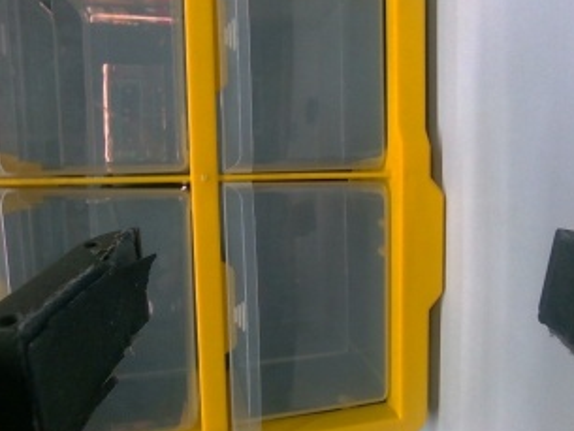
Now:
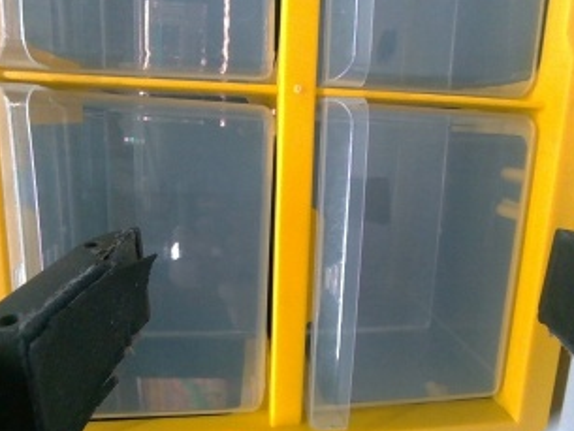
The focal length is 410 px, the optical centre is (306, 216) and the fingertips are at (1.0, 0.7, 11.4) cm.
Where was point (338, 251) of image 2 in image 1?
[242, 292]
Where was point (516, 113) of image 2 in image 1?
[371, 181]
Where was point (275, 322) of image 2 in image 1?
[201, 356]
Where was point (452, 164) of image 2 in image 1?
[334, 219]
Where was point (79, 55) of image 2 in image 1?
[42, 164]
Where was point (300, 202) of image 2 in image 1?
[212, 258]
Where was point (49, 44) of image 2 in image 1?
[18, 158]
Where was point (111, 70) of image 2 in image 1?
[67, 172]
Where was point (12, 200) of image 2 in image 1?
out of view
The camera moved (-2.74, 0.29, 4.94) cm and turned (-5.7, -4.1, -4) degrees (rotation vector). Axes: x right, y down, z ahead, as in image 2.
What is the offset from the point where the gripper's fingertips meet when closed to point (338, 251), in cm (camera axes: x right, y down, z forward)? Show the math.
Match in image 1: (242, 292)
Lens distortion: small
With the camera's turn undone = (242, 292) rotated by (5.7, 4.1, 4) degrees = (269, 246)
Parallax in x = 269 - 338 = -69 px
Pixels from centre = 269 - 306 = -37 px
Depth = (focal length * move right - pixels from centre * move ahead) / parallax = (410 * (-2.74) - (-37) * 4.94) / (-69) = (-1123.4 - (-182.78)) / (-69) = -940.62 / (-69) = 13.6 cm
Right of the camera = (x - centre x) * depth / focal length = (338 - 306) * 13.6 / 410 = 1.1 cm
Down from the camera = (y - centre y) * depth / focal length = (251 - 216) * 13.6 / 410 = 1.2 cm
Offset = (right, down, depth) - fingertips = (1.1, 1.2, 13.6) - (1.0, 0.7, 11.4) = (0.1, 0.5, 2.2) cm
Would the fingertips close on that exact spot? no
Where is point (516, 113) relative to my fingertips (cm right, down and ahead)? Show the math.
Match in image 1: (371, 181)
Lens distortion: small
With the camera's turn undone = (371, 181) rotated by (5.7, 4.1, 4) degrees = (406, 144)
Parallax in x = 406 - 516 = -110 px
Pixels from centre = 406 - 306 = 100 px
Depth = (focal length * move right - pixels from centre * move ahead) / parallax = (410 * (-2.74) - 100 * 4.94) / (-110) = (-1123.4 - 494) / (-110) = -1617.4 / (-110) = 14.7 cm
Right of the camera = (x - centre x) * depth / focal length = (516 - 306) * 14.7 / 410 = 7.5 cm
Down from the camera = (y - centre y) * depth / focal length = (113 - 216) * 14.7 / 410 = -3.7 cm
Offset = (right, down, depth) - fingertips = (7.5, -3.7, 14.7) - (1.0, 0.7, 11.4) = (6.5, -4.4, 3.3) cm
Would the fingertips close on that exact spot? no
